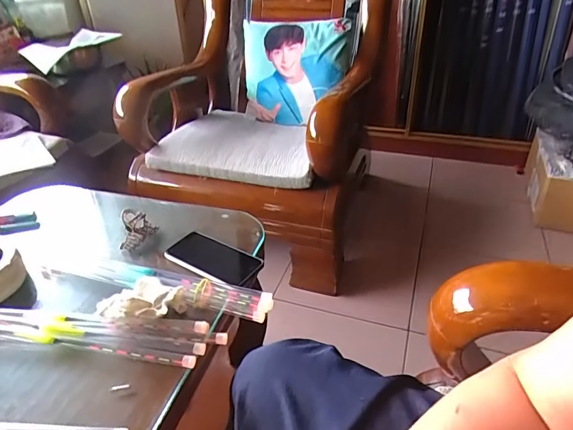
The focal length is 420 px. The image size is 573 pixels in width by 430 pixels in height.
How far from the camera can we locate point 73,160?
1.353 meters

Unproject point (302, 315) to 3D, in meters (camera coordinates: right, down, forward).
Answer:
(0.048, 0.299, 1.237)

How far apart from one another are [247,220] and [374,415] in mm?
446

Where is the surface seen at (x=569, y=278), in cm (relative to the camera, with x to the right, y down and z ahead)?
(33.4, 7.5, 49.2)

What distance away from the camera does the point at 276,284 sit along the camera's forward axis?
50.76 inches

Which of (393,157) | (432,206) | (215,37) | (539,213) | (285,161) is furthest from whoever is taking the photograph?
(393,157)

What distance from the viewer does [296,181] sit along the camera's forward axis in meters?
1.131

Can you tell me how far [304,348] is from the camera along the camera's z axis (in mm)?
533

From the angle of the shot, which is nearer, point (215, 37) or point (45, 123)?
point (45, 123)

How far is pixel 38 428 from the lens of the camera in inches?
18.35

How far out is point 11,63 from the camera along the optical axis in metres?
1.749

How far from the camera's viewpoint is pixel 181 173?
50.33 inches

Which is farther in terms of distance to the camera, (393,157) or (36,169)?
(393,157)

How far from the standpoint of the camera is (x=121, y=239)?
75.6 centimetres

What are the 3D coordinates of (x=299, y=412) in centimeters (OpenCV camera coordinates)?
(1.5, 21.9, 46.2)

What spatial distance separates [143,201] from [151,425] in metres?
0.478

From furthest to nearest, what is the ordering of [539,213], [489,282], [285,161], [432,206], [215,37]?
1. [215,37]
2. [432,206]
3. [539,213]
4. [285,161]
5. [489,282]

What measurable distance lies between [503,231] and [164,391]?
1.459 meters

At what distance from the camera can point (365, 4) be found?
1450 millimetres

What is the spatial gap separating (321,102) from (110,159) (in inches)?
29.16

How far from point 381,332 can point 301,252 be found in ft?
1.068

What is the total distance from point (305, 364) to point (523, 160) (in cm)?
179.3

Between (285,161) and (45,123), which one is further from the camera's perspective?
(45,123)
